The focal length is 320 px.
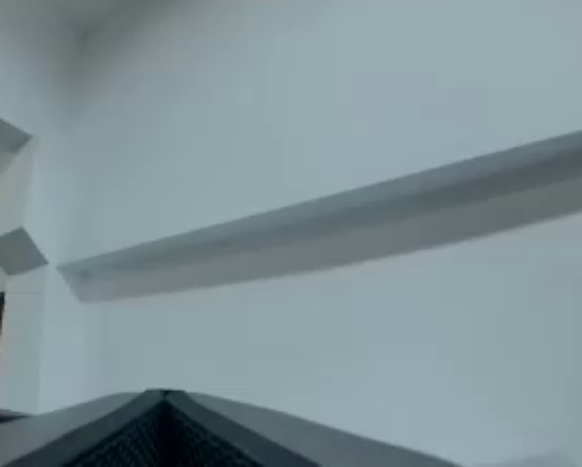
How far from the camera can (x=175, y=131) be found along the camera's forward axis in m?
1.146

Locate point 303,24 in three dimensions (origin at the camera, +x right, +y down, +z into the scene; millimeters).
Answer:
(89, -768, 1122)

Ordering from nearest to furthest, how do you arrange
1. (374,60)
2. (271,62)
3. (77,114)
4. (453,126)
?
(453,126), (374,60), (271,62), (77,114)

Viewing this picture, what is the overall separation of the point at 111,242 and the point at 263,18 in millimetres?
1091

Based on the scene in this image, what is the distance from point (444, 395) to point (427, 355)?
0.116m

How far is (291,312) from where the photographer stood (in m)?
1.008

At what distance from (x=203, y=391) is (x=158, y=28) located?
5.597 feet

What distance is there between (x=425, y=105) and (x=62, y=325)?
1.547 metres

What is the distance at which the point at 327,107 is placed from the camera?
986 millimetres

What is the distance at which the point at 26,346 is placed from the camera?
102.0 cm

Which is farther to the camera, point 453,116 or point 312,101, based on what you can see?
point 312,101

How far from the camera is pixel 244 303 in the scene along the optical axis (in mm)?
1055

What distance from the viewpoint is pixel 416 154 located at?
2.853 feet

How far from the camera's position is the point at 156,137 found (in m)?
1.172

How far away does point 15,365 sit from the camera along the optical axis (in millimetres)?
1008

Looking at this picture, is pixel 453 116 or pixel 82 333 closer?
pixel 453 116

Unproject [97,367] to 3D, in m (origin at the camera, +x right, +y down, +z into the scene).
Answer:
(-0.776, 0.583, 1.122)

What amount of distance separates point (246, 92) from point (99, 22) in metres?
1.510

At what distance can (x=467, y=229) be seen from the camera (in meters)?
0.945

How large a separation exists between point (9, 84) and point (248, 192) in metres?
1.361

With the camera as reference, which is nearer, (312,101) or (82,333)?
(312,101)

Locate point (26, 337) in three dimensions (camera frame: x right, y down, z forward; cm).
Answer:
(-110.2, 47.4, 103.7)

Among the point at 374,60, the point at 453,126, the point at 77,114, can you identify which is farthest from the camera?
the point at 77,114
